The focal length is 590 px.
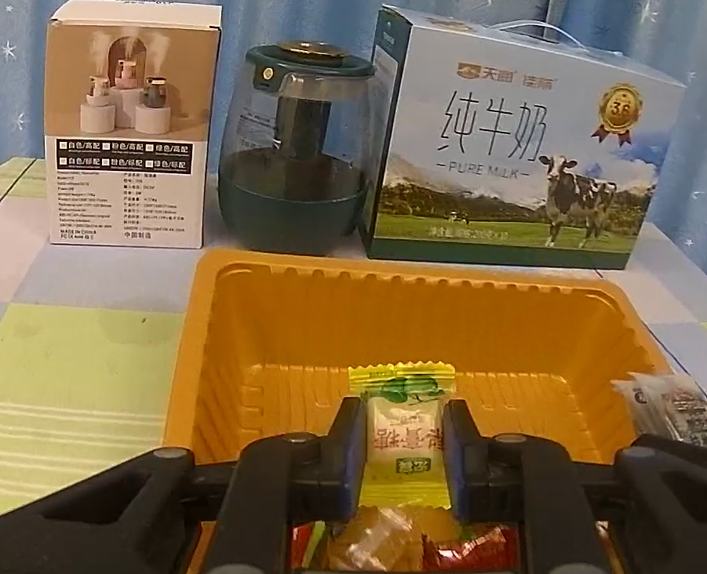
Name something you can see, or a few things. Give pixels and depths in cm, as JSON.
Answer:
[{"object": "orange tray", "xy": [282, 323], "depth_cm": 35.3}, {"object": "white box", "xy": [130, 127], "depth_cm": 41.4}, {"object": "yellow candy", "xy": [403, 438], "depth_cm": 14.8}, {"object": "dark jar", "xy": [297, 150], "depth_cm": 44.7}, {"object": "milk carton", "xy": [515, 150], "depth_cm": 47.5}]

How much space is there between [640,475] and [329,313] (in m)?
0.277

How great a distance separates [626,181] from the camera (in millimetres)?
507

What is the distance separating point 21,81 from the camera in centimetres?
77.1

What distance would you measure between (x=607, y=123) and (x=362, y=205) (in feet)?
0.759

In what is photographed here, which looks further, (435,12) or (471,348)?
(435,12)

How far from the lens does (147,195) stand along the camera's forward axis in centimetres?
44.6

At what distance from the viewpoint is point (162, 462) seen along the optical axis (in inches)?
3.66

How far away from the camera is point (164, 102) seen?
0.410m

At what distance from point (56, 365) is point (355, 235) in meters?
0.287

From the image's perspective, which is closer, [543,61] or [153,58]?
[153,58]

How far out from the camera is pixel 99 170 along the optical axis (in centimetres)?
42.5

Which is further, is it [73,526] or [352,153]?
[352,153]

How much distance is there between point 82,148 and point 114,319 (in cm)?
13.9

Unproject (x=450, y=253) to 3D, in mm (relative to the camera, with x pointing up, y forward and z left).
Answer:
(30, 519, -87)

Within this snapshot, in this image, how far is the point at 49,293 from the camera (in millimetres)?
393

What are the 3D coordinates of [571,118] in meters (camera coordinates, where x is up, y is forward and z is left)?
(0.145, 0.465, -0.186)

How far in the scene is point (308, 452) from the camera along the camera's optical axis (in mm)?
102
